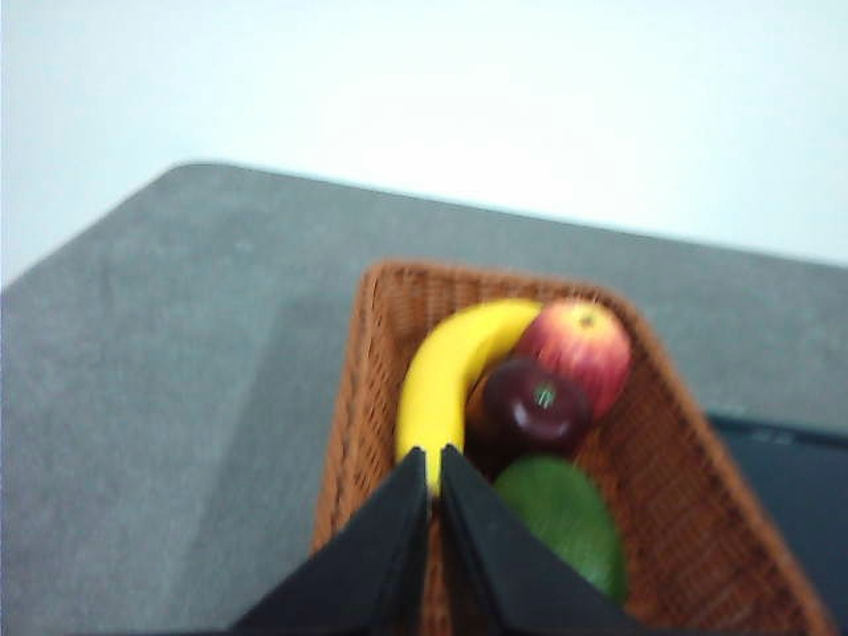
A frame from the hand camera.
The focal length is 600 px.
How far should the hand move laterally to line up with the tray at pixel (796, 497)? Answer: right: 22.3 cm
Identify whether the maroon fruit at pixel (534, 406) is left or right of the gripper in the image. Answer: right
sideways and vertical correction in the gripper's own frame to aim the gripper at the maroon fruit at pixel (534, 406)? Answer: right: 4.9 cm, down: 7.5 cm
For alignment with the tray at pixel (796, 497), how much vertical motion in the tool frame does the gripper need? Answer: down: 16.3 cm
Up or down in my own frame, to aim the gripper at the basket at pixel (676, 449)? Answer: down
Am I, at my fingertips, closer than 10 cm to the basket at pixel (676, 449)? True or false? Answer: false
